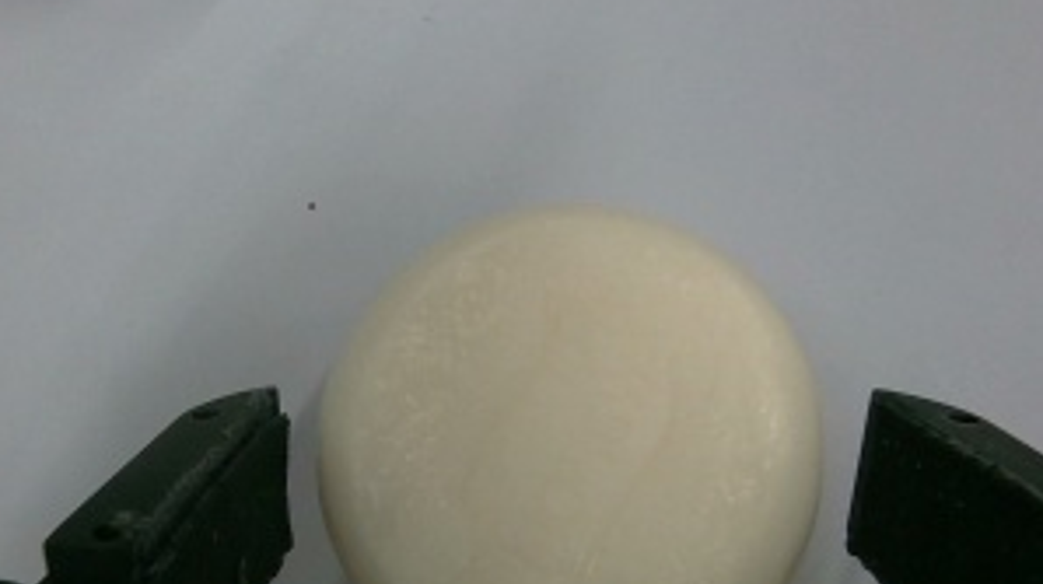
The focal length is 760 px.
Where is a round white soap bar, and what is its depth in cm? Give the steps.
Position in the image: (568, 428)
Edges: (320, 458), (817, 458)
Apparent span = 817 - 320 = 497 px
Real span ≈ 6.1 cm
Distance = focal length × real span / apparent span = 760 × 6.1 / 497 = 9.3 cm
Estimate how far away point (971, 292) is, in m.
0.137
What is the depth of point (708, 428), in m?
0.091
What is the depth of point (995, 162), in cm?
14.3
